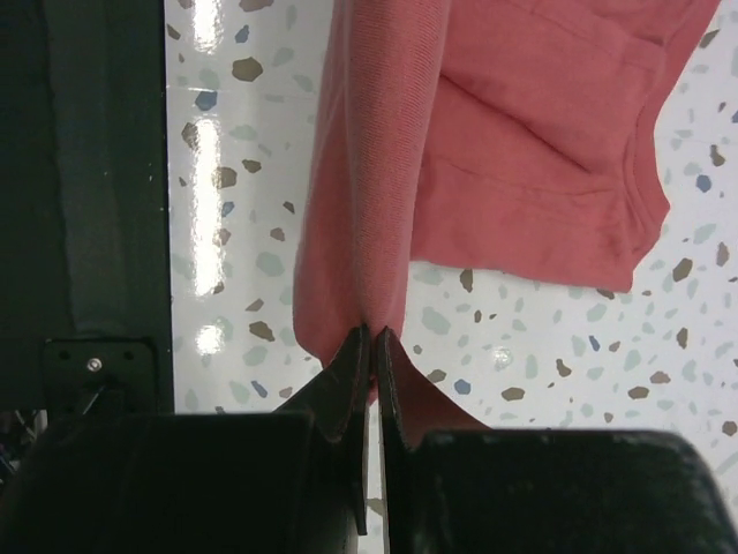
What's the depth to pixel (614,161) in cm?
The distance between the lens and pixel (614,161) is 32.9 cm.
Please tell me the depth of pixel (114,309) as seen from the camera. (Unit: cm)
Pixel (114,309) has a depth from the camera of 30.7 cm.
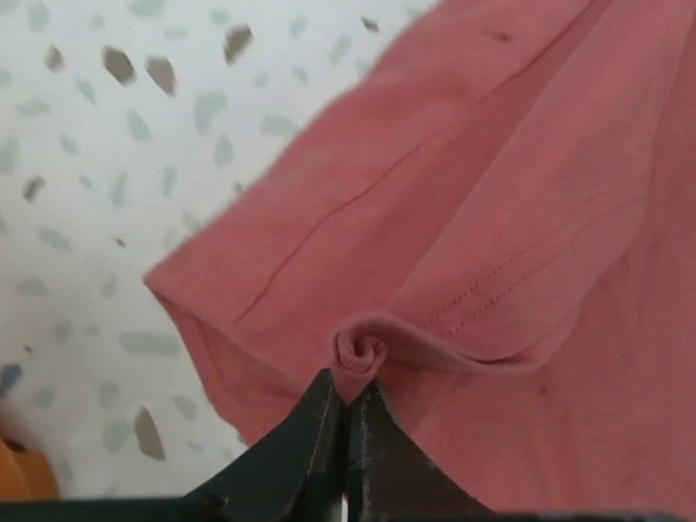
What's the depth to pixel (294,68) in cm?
The distance between the lens and pixel (294,68) is 28.3 cm.
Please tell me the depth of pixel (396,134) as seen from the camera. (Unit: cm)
Pixel (396,134) has a depth from the camera of 26.0 cm.
